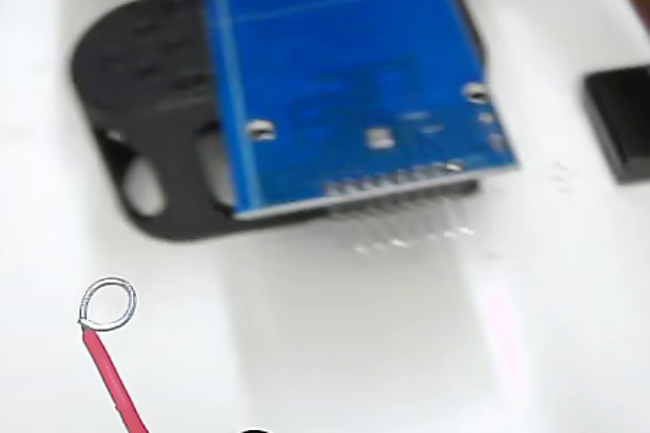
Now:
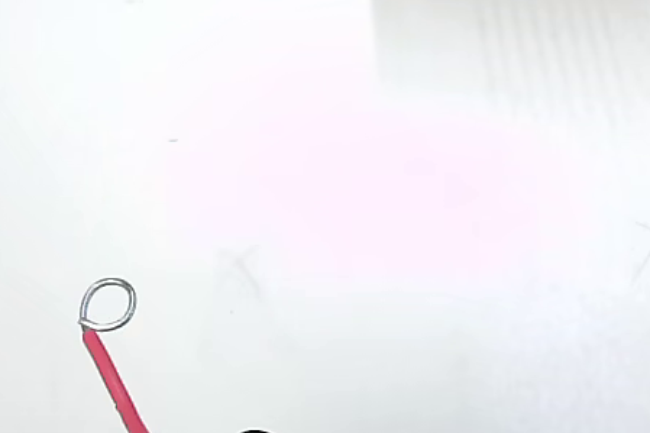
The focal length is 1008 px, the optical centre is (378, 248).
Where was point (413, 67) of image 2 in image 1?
[263, 415]
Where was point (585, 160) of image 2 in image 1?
out of view
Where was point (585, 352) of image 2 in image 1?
out of view
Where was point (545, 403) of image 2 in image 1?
out of view
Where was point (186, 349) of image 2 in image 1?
out of view
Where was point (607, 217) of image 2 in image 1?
out of view
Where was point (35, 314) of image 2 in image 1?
out of view
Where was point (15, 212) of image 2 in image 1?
out of view
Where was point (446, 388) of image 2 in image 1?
out of view
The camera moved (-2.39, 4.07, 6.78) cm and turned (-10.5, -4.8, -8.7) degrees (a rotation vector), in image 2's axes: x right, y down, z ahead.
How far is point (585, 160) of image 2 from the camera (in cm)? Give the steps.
In image 1: out of view, so can't triangulate
Estimated depth ≈ 26.3 cm
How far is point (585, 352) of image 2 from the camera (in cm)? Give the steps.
In image 1: out of view, so can't triangulate
Estimated depth ≈ 24.1 cm
